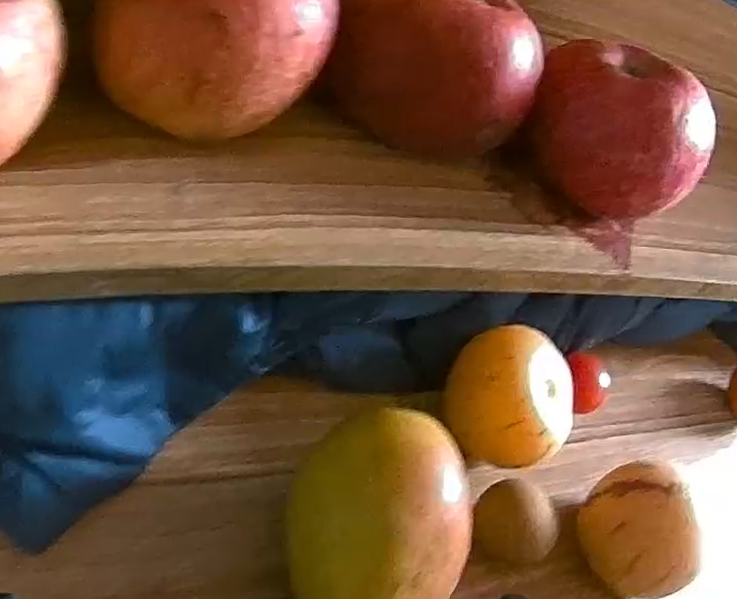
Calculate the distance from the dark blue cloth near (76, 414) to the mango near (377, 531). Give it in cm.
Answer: 8.5
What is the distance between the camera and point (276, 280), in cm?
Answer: 19.0
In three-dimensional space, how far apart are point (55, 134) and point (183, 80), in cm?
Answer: 4.3
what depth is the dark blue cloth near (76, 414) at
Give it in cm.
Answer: 17.9
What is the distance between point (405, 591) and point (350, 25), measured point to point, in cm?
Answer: 15.6
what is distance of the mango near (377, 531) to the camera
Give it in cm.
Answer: 17.2
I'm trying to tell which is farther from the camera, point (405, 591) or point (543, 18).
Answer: point (543, 18)
